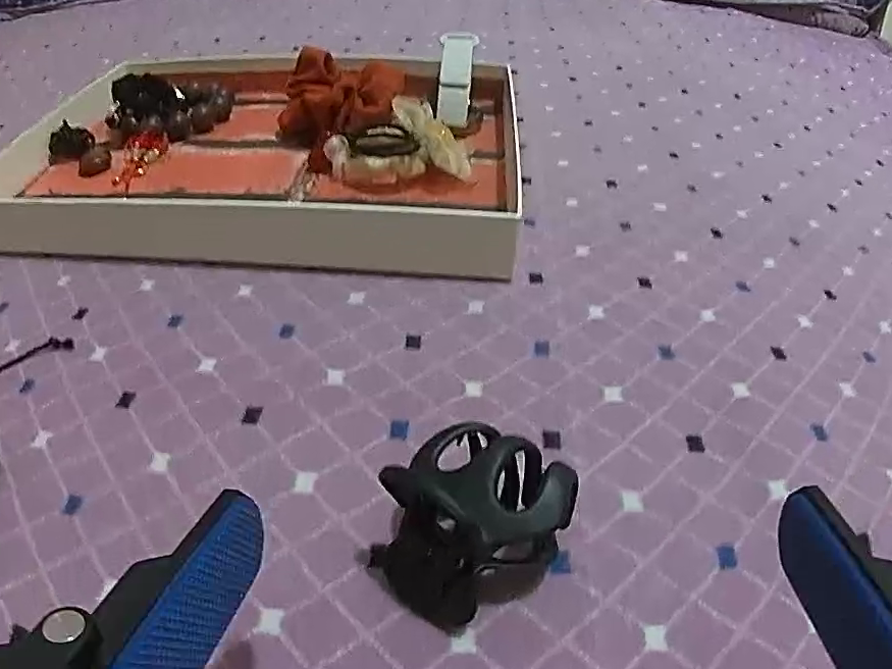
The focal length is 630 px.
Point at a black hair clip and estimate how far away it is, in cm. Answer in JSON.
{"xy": [477, 509], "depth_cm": 15.1}
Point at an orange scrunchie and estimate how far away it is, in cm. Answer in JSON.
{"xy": [330, 100], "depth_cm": 36.6}
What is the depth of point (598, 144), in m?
0.431
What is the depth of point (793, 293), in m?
0.306
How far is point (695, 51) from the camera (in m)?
0.697
